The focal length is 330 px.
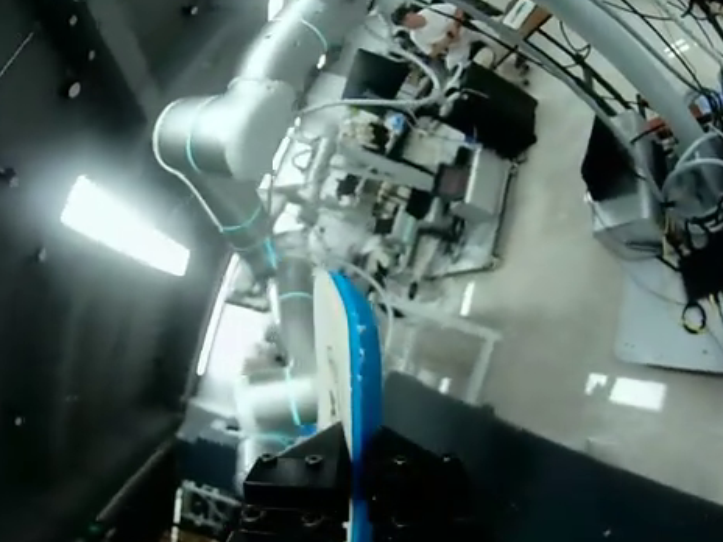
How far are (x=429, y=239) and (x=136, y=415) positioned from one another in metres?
4.632

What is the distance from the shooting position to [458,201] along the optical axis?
1.875 m

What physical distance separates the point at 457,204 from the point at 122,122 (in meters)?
2.828

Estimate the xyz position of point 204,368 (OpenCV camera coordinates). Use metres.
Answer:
(-2.551, 1.528, 4.755)

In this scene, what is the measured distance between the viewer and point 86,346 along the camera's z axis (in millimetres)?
2447

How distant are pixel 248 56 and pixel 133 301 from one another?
3927mm

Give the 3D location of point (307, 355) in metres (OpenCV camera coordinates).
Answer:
(-0.084, 0.132, 0.499)

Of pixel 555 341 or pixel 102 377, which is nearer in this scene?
pixel 555 341

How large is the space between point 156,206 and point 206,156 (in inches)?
141.91

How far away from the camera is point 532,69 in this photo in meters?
1.960

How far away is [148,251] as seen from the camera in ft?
7.842

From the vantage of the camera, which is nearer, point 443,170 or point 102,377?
point 443,170

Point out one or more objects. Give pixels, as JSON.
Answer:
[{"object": "insole", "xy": [356, 396]}]

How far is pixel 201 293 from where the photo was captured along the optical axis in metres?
4.734

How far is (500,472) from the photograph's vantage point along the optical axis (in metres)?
0.298

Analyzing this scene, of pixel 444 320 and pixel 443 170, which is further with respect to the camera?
pixel 443 170

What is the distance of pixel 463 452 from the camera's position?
383 mm

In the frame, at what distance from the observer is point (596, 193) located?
2.504ft
